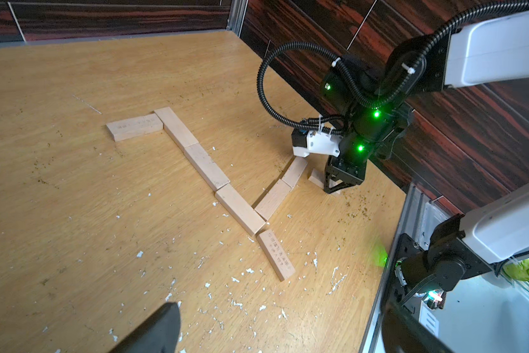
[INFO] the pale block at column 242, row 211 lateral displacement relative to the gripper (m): 0.054 to the left
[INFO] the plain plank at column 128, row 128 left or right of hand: left
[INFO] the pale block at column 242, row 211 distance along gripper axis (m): 0.233
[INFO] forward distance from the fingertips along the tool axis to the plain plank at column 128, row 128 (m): 0.280
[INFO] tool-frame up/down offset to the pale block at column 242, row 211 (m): 0.095 down
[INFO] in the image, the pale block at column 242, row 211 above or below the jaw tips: above
